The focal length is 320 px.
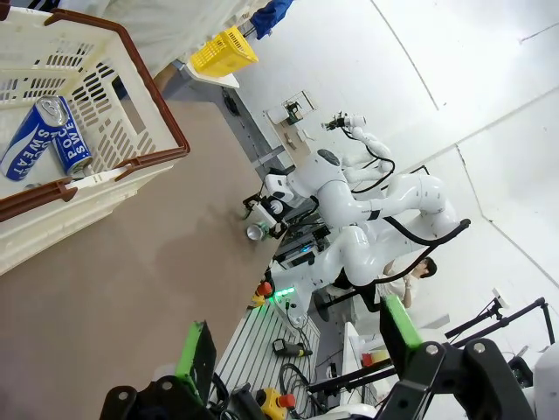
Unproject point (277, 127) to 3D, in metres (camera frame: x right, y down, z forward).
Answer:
(-0.039, -0.771, 2.703)

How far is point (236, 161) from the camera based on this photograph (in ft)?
3.689

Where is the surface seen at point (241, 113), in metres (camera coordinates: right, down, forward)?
(-0.627, -1.583, 4.720)

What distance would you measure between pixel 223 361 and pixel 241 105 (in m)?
4.553

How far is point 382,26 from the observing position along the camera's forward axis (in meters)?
3.763

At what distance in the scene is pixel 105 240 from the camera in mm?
469

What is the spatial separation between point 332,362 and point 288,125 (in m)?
2.509

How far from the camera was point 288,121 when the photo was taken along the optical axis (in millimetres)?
2903

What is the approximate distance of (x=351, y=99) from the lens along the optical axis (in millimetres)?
4254

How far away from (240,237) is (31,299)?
632 millimetres

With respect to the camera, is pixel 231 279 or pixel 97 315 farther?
pixel 231 279

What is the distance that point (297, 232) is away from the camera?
3.192 metres

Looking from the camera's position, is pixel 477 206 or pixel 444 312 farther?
pixel 477 206

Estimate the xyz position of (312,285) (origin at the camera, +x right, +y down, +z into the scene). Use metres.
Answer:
(0.112, 0.258, 1.136)

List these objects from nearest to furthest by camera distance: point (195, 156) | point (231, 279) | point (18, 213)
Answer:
1. point (18, 213)
2. point (231, 279)
3. point (195, 156)

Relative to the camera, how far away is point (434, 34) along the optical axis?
3.536 m

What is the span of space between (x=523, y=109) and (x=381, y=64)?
218.9 centimetres

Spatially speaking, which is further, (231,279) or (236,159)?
(236,159)

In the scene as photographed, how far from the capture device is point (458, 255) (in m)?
3.681

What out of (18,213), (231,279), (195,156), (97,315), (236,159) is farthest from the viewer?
(236,159)

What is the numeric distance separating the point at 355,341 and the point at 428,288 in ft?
8.727

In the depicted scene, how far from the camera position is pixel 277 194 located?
0.846 meters

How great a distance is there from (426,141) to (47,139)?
14.820 feet
